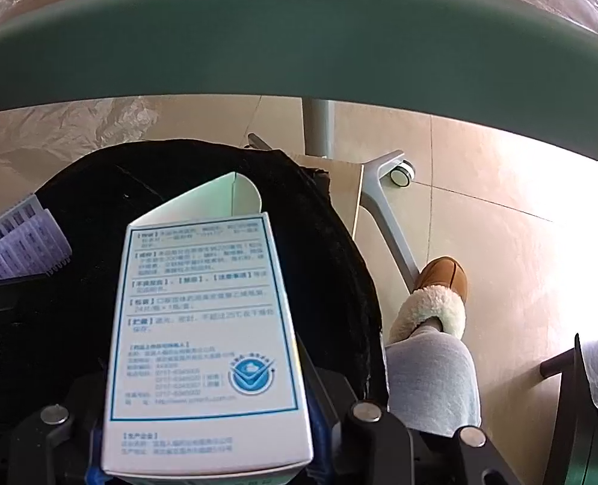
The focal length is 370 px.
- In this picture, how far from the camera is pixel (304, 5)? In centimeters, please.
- ~7.5cm
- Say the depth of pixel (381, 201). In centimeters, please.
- ~78.0cm
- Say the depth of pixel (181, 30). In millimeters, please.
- ~84mm
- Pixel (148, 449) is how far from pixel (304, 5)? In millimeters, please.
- ~105mm
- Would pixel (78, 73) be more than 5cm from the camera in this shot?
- Yep
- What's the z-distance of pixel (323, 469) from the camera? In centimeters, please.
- ~6.8cm
